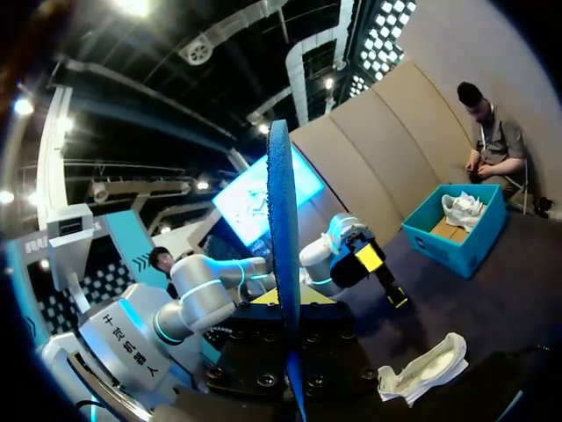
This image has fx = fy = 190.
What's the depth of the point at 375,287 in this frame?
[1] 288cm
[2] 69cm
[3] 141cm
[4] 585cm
[2] 69cm
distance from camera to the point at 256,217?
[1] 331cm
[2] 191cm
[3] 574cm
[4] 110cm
[2] 191cm
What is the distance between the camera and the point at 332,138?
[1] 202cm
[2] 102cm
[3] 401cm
[1] 202cm
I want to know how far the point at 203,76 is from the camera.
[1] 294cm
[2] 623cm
[1] 294cm
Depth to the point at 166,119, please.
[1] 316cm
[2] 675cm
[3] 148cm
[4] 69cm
[1] 316cm
